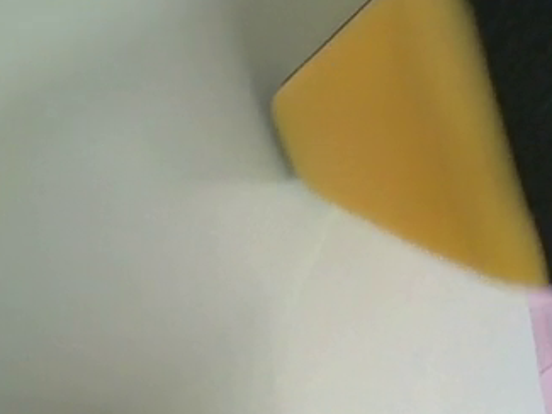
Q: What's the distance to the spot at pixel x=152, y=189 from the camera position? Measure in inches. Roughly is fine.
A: 3 in.
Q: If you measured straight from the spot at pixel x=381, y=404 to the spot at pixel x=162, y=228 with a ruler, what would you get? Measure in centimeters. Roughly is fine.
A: 5 cm.
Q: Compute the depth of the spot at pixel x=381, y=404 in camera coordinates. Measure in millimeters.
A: 106 mm.
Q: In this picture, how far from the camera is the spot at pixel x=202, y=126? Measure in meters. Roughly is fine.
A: 0.09 m.
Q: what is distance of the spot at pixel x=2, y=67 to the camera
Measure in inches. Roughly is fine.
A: 3 in.
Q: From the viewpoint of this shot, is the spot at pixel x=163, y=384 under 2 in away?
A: Nope.
